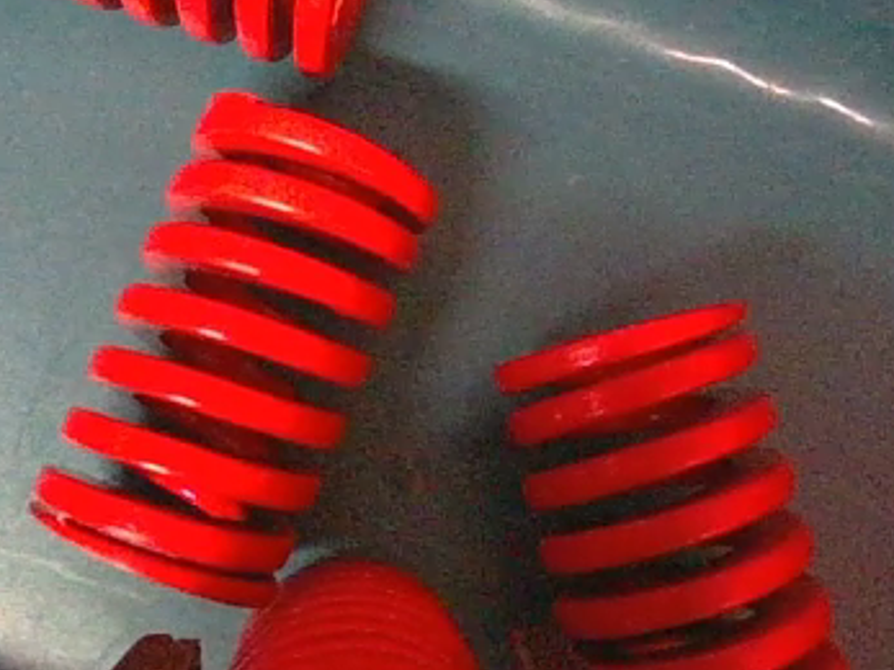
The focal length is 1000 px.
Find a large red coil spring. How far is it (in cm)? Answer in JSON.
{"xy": [673, 547], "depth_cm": 10.2}
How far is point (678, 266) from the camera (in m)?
0.133
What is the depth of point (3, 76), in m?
0.133
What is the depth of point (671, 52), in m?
0.134
